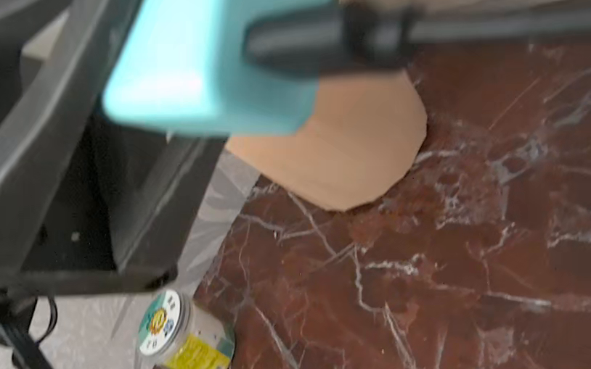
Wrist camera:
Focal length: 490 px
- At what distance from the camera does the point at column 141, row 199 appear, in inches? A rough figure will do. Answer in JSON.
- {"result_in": 5}
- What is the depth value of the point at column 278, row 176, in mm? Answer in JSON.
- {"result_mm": 527}
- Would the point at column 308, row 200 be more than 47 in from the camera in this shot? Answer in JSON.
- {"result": false}
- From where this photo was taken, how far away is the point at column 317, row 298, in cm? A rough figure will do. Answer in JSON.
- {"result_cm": 54}
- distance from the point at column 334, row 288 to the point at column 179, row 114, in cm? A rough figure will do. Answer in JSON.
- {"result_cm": 47}
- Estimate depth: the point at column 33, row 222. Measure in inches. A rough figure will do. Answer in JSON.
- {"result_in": 4}
